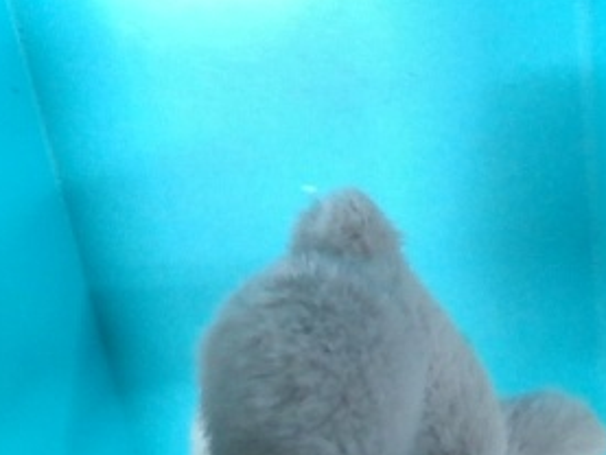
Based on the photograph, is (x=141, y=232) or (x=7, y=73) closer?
(x=7, y=73)

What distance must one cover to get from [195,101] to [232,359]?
0.200 meters

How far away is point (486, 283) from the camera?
342mm

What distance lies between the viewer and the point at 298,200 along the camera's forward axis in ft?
1.131

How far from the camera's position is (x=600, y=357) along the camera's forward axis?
0.344 metres

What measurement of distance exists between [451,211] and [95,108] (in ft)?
0.491

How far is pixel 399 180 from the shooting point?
0.332 metres

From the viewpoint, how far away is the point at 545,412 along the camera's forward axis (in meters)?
0.212

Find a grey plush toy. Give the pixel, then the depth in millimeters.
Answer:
(327, 401), 142 millimeters

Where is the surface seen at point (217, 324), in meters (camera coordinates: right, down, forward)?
(-0.016, 0.018, 0.164)

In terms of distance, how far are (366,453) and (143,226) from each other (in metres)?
0.243

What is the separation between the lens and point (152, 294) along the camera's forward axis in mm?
379

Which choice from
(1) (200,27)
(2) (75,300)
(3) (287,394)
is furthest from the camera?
(2) (75,300)

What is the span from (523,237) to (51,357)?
0.198 m

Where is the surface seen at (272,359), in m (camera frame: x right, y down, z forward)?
(-0.005, 0.023, 0.149)

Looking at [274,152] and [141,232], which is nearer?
[274,152]

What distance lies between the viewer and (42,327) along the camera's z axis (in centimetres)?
35.7

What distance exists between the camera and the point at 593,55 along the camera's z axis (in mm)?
293
